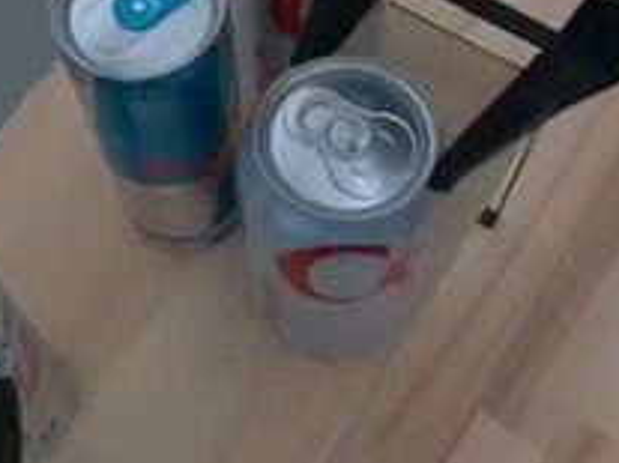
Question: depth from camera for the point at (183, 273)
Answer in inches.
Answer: 15.5 in

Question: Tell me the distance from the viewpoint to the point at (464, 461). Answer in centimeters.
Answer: 51.1 cm

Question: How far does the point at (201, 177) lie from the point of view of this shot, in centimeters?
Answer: 34.1 cm

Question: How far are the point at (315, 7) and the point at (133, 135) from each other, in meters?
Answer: 0.069 m

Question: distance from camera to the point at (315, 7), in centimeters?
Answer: 29.6 cm

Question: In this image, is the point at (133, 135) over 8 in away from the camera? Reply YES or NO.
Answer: YES

